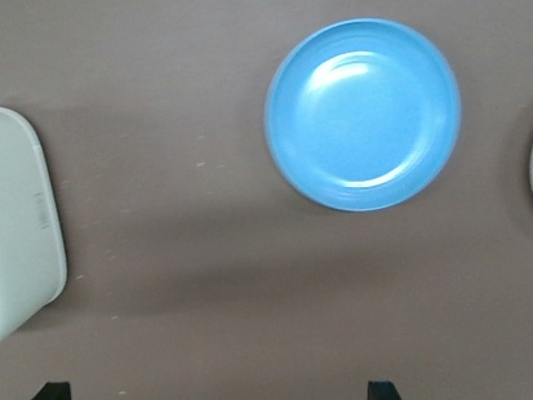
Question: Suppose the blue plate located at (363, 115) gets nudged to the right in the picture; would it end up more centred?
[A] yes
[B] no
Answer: B

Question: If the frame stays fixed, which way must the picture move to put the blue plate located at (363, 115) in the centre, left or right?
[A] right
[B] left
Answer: B

